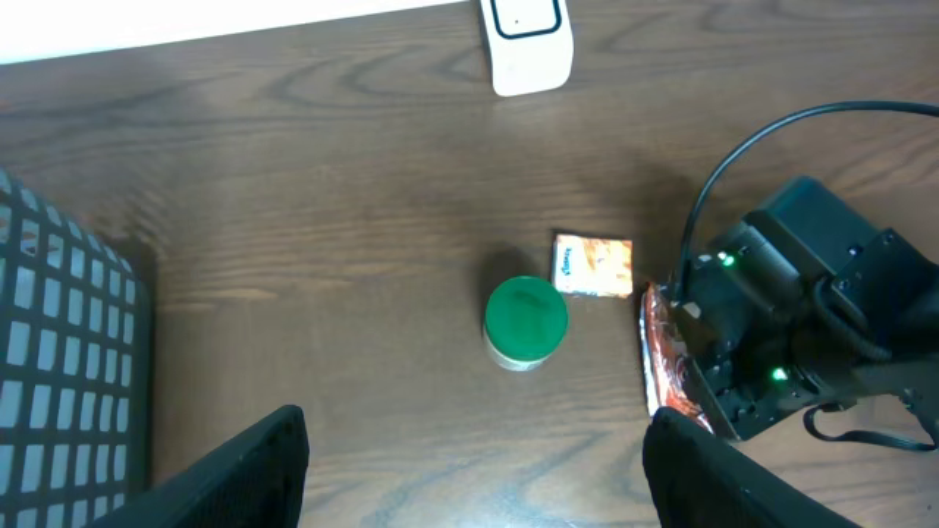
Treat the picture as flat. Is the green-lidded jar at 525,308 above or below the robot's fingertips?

above

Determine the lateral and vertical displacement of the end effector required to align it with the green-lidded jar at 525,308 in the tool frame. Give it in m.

0.04 meters to the right; 0.12 meters down

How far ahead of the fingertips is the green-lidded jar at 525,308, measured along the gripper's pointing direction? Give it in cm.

roughly 25 centimeters

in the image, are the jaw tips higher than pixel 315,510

yes

